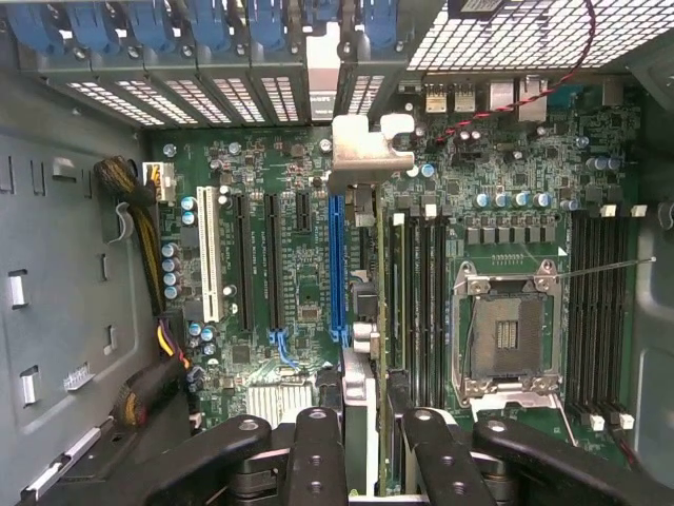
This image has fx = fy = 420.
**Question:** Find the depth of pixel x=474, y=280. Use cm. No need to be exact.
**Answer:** 28 cm

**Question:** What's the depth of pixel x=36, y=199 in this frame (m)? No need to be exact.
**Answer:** 0.17 m

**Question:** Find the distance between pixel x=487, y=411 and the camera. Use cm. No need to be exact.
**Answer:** 28 cm

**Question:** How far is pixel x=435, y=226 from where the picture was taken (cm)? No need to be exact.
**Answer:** 27 cm

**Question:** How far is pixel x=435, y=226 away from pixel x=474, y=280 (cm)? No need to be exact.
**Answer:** 5 cm

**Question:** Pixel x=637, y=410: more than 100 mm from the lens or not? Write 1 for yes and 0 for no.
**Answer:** 1

